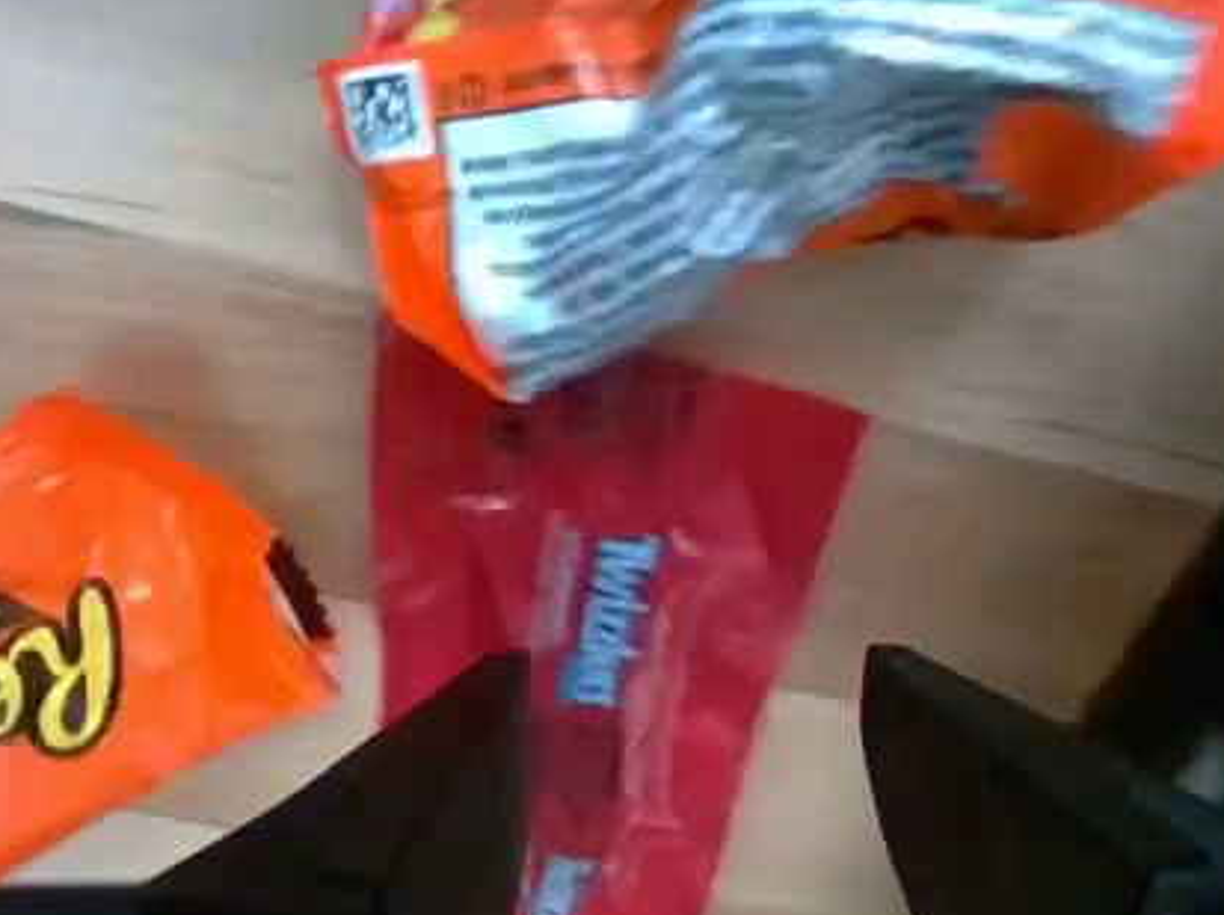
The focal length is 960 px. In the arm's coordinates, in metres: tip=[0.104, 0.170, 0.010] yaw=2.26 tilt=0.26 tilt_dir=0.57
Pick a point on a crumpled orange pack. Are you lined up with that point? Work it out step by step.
Crumpled orange pack: at (840, 122)
Going straight down, the gripper lands at: (707, 579)
Offset right in the picture: about 0.008 m
Offset up in the picture: about 0.060 m
Picture right, in the arm's axes = (cos(yaw), sin(yaw)) = (cos(2.26), sin(2.26)) = (-0.636, 0.772)
Picture up, in the arm's axes = (-sin(yaw), cos(yaw)) = (-0.772, -0.636)
Move = offset right * picture right + offset up * picture up = 0.008 * (-0.636, 0.772) + 0.060 * (-0.772, -0.636) = (-0.051, -0.032) m
Goal = tip + move = (0.104, 0.170) + (-0.051, -0.032) = (0.053, 0.138) m
Distance to move = sqrt((-0.051)^2 + (-0.032)^2) = 0.060 m
Lined up (within 0.02 m)? 0.060 >= 0.02, so no
